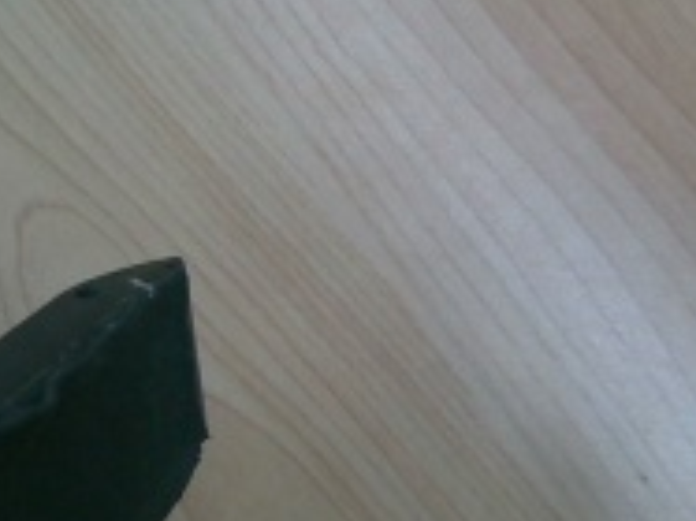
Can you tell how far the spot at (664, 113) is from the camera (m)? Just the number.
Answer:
0.187
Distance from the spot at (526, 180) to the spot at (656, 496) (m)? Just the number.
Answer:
0.076
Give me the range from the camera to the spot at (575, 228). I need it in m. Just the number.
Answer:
0.181
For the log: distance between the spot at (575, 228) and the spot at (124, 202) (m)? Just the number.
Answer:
0.100
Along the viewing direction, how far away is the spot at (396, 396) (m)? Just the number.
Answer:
0.174
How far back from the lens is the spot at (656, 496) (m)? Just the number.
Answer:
0.164
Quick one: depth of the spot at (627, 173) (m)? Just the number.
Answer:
0.184
